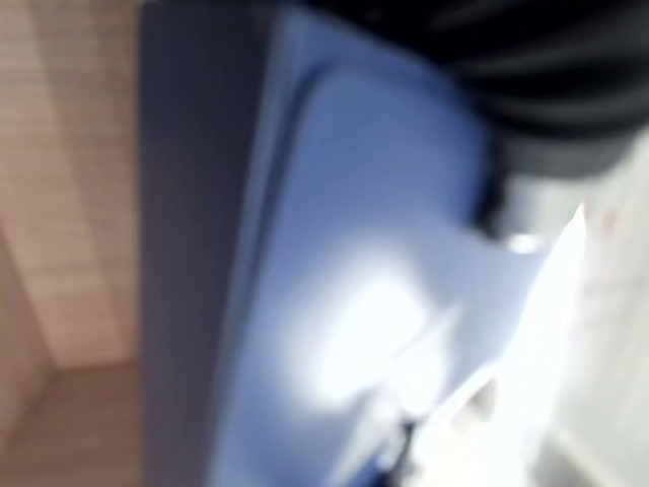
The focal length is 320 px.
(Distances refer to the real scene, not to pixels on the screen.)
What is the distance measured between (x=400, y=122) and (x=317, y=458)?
4.17 inches

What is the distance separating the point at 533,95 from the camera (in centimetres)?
6.2

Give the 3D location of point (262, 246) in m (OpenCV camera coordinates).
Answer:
(-0.014, -0.003, 0.062)

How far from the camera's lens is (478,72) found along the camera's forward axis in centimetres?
6.2

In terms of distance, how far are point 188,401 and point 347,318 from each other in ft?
0.242

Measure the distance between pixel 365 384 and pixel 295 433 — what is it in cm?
2.9

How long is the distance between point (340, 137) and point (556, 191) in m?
0.069

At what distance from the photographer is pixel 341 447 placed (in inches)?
4.27

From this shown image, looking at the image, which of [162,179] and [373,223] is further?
[162,179]

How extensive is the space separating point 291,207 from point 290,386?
49mm

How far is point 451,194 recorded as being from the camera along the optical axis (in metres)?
0.087

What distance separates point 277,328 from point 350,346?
23 millimetres

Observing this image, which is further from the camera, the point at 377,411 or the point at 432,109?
the point at 377,411

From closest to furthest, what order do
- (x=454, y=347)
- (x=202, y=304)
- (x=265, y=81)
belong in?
(x=265, y=81) → (x=202, y=304) → (x=454, y=347)

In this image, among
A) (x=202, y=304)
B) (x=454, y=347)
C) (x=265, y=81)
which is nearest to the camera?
(x=265, y=81)

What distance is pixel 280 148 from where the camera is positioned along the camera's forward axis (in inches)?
2.22

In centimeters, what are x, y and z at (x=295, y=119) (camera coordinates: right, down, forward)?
(-0.6, -2.5, 5.6)

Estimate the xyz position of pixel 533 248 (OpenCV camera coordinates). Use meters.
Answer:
(0.066, -0.005, 0.104)

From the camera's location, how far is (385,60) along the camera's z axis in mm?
60

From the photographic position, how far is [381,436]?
4.71 inches

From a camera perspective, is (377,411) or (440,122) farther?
(377,411)

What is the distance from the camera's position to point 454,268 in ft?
0.336

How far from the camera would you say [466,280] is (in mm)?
110
